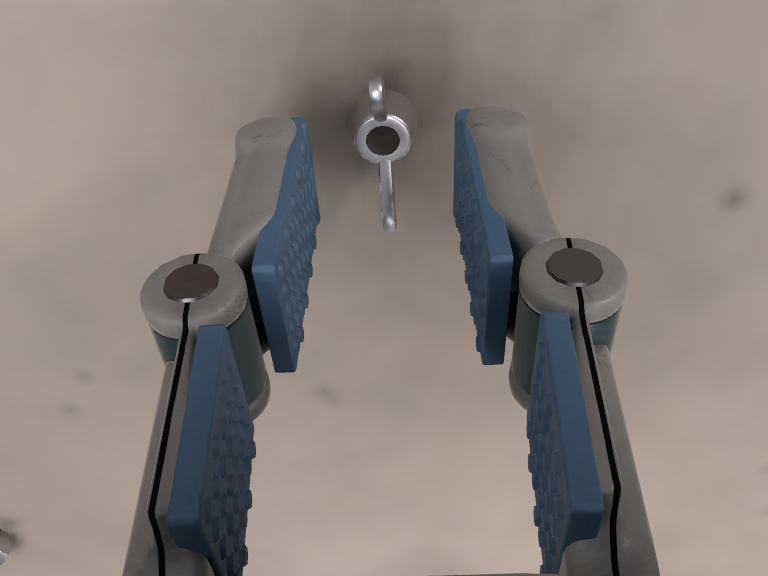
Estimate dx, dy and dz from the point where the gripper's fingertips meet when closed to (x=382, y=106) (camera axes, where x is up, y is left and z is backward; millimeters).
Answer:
(21, 0, -9)

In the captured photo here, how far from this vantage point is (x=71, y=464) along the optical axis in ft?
0.85

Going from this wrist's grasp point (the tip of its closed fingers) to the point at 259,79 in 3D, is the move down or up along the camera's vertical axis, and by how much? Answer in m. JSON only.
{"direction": "up", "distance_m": 0.031}

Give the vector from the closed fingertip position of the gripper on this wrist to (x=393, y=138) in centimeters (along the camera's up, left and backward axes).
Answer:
(2.0, -0.2, -3.2)

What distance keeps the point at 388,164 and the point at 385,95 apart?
0.056ft

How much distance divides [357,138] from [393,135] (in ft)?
0.04

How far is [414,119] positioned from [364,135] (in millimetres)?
13

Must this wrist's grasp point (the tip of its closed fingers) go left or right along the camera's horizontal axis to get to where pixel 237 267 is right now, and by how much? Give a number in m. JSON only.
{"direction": "left", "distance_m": 0.021}

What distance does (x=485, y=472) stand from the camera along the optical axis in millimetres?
264

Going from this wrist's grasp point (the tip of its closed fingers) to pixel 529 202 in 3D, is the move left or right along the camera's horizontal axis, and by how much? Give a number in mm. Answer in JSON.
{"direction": "right", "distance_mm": 23}

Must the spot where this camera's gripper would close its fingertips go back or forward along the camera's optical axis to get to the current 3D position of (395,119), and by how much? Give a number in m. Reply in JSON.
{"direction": "forward", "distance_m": 0.022}

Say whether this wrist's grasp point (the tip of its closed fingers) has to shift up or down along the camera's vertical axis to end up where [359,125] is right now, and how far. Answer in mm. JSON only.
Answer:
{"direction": "up", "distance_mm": 21}

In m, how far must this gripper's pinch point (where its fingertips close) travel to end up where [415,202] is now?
0.05

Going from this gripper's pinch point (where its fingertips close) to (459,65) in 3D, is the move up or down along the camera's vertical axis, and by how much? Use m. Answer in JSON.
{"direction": "up", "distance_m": 0.034}

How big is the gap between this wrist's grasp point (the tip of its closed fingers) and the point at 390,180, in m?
0.03

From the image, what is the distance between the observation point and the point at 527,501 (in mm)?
277

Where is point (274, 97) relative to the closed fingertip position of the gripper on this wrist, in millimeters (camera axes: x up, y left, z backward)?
(28, 25, -27)

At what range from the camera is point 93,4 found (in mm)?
149

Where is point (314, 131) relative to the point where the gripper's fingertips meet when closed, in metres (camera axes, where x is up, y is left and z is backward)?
(0.022, 0.016, -0.033)

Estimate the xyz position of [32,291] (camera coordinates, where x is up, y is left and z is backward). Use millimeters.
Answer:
(-1, 97, -202)
